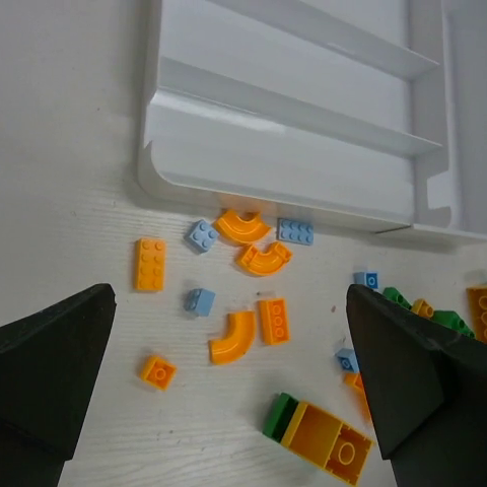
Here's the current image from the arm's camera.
> How far are the gripper fingertips from the green brick at pixel column 283, row 408? Round it. Say it as you would aloud.
Sixteen centimetres
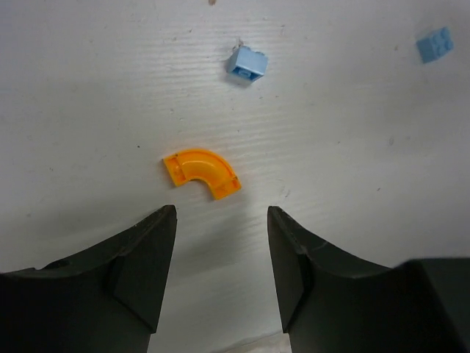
> How far are the gripper fingertips from the small light blue brick at pixel column 435, row 45? Round it. Say it as you would aloud.
Seventeen centimetres
